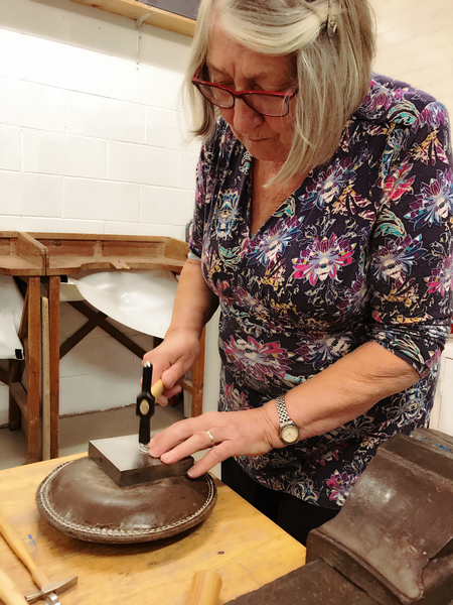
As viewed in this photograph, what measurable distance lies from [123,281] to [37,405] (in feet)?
2.39

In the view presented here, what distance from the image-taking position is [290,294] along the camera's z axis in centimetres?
88

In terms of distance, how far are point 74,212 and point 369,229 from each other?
2.29 meters

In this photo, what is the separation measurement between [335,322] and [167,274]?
180cm

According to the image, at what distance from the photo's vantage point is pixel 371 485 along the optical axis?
2.16 feet

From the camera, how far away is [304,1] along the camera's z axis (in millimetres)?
750

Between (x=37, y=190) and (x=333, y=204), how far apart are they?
7.29ft

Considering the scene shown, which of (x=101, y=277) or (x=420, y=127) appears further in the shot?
(x=101, y=277)

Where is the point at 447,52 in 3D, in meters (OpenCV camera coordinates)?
(1.28, -1.45, 2.79)

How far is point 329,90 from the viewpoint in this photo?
799 mm

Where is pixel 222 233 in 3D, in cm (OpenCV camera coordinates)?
(-1, -14, 101)

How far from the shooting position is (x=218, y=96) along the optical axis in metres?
0.93

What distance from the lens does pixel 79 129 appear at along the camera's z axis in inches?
107

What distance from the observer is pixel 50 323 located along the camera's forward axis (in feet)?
7.07

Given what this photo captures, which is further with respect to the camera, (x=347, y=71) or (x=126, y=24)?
(x=126, y=24)

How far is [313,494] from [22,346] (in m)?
1.68

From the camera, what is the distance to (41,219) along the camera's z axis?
270cm

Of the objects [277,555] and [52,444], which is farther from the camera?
[52,444]

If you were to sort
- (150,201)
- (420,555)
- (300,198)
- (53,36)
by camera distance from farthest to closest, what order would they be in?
(150,201) > (53,36) > (300,198) > (420,555)

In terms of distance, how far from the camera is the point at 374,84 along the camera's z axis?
0.87 m

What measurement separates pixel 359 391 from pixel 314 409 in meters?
0.09

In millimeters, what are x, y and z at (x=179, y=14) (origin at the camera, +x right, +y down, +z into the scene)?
(-272, -1668, 2787)

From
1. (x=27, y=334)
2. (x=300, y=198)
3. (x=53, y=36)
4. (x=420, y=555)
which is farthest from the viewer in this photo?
(x=53, y=36)
